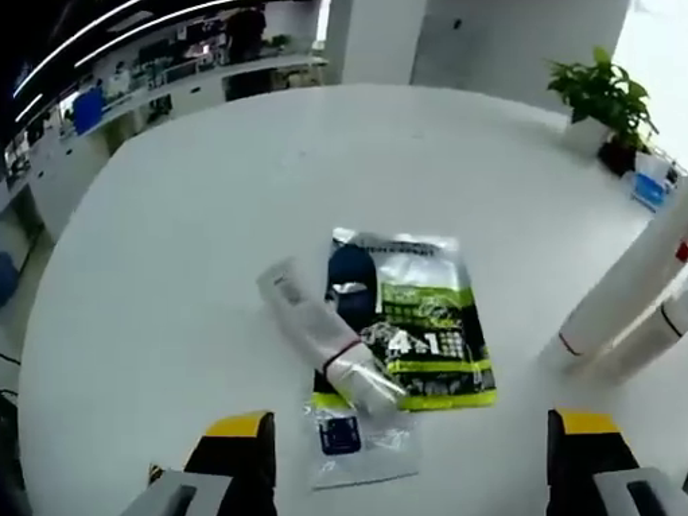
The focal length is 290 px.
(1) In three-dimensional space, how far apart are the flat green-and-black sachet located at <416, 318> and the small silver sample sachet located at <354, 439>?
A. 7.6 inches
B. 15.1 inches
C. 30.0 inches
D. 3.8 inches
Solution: D. 3.8 inches
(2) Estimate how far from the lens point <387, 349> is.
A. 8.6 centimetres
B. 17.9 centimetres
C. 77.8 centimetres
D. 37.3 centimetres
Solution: B. 17.9 centimetres
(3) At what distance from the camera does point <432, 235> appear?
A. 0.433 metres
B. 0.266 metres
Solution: B. 0.266 metres
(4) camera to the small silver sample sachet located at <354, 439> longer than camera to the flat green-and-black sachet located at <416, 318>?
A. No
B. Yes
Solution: A. No
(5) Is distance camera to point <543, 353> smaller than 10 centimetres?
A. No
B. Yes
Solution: A. No
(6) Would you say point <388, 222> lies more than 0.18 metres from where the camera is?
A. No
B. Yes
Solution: B. Yes
